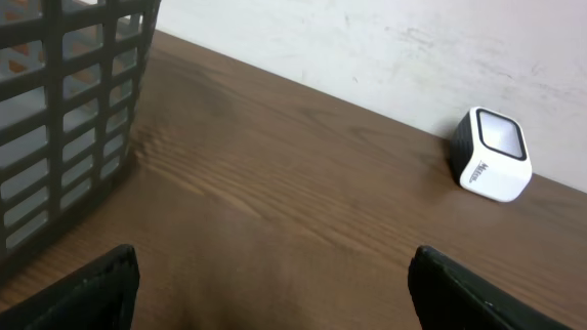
[request] How far forward of the tool tip is the basket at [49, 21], along the tool axis? Give it in meters.
[reply] The basket: 0.075 m.
[request] how much do i slide the jaws over and up or down so they're lined up on the basket
Give it in meters.
[reply] Shift it 0.091 m left and 0.059 m up.
